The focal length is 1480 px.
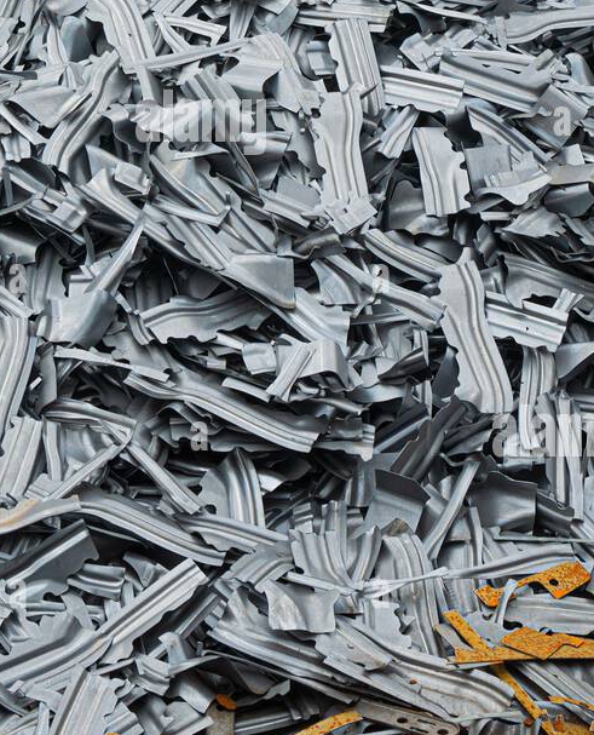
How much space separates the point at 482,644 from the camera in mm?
3230

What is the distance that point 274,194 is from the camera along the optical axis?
362cm

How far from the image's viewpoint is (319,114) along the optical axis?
3.80 m

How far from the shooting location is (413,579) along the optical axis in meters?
3.31

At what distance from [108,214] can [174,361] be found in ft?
1.31

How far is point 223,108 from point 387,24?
2.13 feet

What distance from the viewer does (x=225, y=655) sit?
3.17m

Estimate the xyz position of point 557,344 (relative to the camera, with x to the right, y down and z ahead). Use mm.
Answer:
(629, -60, 3656)

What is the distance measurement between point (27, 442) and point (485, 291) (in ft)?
3.93

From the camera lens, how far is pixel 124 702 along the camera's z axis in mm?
3066

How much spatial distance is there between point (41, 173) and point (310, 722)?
1447 mm

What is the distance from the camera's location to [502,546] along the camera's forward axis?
347 cm

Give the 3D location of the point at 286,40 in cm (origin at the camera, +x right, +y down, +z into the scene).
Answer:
(-3, -89, 396)

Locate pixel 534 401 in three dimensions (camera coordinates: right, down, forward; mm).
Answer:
(567, 76, 3634)

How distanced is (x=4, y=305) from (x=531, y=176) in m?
1.37

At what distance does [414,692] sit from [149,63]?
1690 millimetres

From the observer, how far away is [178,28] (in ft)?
12.9

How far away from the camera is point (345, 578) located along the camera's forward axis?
10.9 ft
